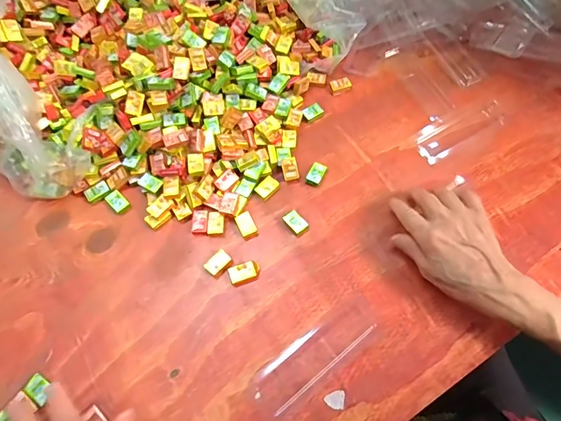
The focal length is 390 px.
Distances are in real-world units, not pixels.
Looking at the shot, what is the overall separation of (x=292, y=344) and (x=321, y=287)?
0.206 feet

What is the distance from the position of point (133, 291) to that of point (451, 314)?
1.049ft

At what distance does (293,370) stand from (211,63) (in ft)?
1.193

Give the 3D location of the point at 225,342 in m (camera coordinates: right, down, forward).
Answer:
(-0.052, 0.127, 0.382)

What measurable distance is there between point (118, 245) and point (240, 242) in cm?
13.0

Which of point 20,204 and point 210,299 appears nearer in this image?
point 210,299

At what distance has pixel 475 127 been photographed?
0.472 m

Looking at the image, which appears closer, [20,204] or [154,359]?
[154,359]

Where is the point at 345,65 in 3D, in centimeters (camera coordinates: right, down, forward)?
(9.1, -19.9, 53.6)

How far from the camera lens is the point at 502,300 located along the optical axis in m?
0.327

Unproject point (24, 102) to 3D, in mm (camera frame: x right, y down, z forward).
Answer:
(-268, -114, 435)

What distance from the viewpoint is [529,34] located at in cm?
50.4

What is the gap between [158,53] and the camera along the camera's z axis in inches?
18.34

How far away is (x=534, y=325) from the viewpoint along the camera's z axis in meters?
0.317

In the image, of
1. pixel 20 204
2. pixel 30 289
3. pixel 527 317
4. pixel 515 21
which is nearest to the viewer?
pixel 527 317

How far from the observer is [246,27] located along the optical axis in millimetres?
503

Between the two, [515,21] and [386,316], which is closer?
[386,316]

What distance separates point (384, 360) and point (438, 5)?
0.454 m

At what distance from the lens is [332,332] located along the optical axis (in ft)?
1.244

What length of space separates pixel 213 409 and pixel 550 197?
1.380 ft

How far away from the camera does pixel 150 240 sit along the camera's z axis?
43.3 centimetres

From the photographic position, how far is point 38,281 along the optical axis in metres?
0.420

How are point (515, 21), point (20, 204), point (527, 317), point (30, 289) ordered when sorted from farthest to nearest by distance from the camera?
1. point (515, 21)
2. point (20, 204)
3. point (30, 289)
4. point (527, 317)
